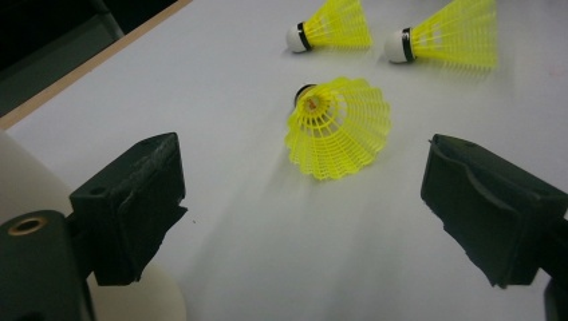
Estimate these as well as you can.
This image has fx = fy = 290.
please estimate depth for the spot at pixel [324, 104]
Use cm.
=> 20.1 cm
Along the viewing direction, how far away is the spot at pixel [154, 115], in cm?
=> 28.2 cm
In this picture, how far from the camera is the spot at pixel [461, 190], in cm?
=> 7.9 cm
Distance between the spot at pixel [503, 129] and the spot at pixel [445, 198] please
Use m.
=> 0.144 m
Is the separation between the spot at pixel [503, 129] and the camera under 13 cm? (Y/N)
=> N
